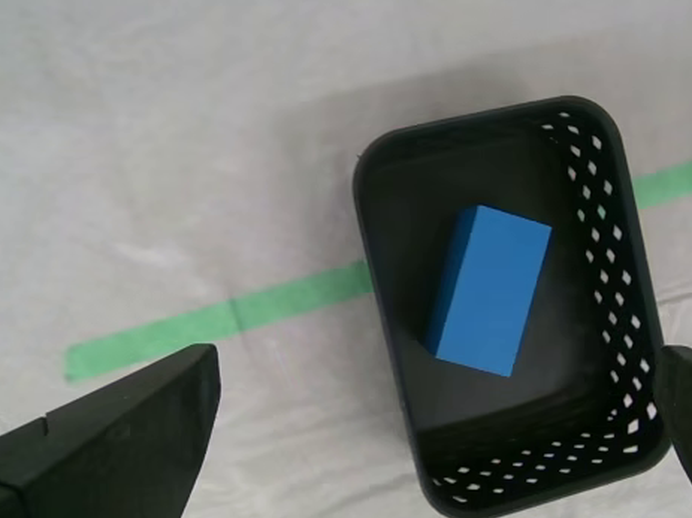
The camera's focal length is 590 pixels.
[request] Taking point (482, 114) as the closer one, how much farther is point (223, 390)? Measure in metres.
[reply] around 0.049 m
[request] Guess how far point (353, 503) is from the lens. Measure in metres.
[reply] around 0.333 m
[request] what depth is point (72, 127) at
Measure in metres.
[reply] around 0.320 m
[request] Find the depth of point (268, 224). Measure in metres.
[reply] around 0.328 m
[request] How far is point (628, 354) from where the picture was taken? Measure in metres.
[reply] around 0.313 m
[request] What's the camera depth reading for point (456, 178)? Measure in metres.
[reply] around 0.334 m
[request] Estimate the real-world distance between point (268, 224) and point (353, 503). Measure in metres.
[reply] around 0.166 m
